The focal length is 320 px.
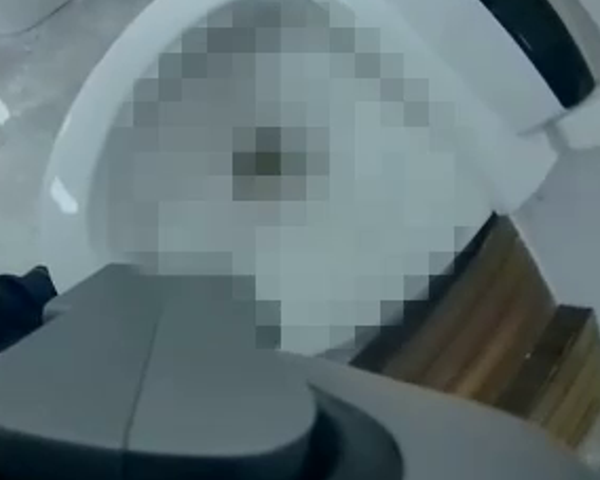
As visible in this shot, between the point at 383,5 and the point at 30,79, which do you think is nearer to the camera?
the point at 383,5

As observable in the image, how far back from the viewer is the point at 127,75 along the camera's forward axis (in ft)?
0.77

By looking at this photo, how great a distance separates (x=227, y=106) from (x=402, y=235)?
27.4 cm

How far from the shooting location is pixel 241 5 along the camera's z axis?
280mm

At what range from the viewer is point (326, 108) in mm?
439

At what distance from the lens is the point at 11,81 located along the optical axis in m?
0.49

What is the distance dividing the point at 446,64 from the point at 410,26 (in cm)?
4.8

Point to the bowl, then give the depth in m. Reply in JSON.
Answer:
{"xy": [132, 64], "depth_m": 0.233}

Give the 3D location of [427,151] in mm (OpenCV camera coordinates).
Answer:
(142, -90, 357)

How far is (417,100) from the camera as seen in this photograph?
315mm

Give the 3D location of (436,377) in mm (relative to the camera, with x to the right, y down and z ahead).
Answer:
(300, 288, 708)

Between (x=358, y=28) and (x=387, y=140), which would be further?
(x=387, y=140)

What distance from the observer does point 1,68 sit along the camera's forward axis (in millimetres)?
476

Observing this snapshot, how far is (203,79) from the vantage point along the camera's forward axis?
1.163 ft

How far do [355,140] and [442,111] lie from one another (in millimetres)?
151

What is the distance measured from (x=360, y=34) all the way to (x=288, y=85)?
0.511ft

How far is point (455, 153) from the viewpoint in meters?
0.33

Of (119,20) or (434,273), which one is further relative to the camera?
(119,20)
